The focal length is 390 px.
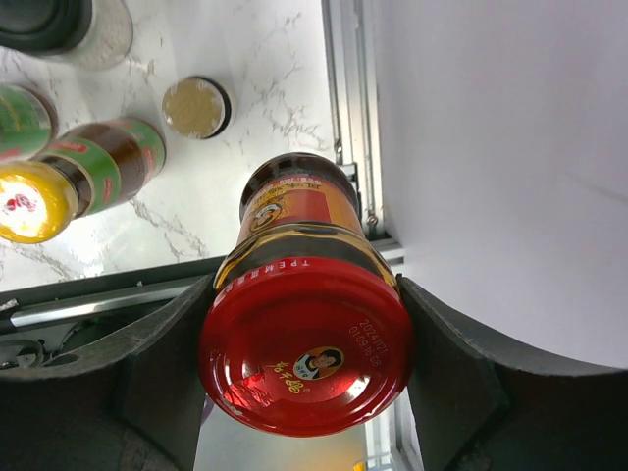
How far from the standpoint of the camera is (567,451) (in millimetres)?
56

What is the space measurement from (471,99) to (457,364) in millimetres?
201

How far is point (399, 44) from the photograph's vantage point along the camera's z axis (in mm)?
320

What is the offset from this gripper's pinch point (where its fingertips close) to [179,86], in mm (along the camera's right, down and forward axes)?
(-61, -92, 32)

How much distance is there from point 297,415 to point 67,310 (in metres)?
0.335

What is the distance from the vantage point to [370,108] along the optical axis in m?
0.397

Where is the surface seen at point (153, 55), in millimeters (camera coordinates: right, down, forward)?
(-127, -145, 306)

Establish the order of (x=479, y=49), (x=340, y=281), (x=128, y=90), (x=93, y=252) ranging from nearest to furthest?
(x=340, y=281) < (x=479, y=49) < (x=128, y=90) < (x=93, y=252)

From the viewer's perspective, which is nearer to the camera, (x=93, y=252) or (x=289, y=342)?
(x=289, y=342)

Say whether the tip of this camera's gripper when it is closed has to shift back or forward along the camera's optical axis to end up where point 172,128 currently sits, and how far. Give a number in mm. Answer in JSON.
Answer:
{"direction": "forward", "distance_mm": 38}

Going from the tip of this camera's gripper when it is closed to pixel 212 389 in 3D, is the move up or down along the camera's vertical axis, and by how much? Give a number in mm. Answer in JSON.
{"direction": "down", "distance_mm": 24}

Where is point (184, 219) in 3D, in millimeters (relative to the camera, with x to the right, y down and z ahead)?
(-117, -16, 353)

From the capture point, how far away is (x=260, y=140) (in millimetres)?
343

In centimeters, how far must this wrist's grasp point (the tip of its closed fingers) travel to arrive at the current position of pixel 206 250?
24.0

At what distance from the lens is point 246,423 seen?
4.57 inches

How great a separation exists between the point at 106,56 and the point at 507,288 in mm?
315

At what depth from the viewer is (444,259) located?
1.040 feet

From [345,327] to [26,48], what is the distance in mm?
224

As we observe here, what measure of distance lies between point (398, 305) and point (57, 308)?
0.368 meters

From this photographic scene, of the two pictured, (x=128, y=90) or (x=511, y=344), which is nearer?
(x=511, y=344)

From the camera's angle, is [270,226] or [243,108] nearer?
[270,226]

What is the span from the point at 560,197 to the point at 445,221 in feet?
0.397

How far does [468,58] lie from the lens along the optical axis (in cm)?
23.3

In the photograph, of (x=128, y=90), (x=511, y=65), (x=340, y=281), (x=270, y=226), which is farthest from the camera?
(x=128, y=90)

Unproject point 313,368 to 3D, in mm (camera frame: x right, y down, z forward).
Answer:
(0, 37, 109)

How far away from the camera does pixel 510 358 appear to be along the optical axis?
0.075m

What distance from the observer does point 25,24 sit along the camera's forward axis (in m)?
0.195
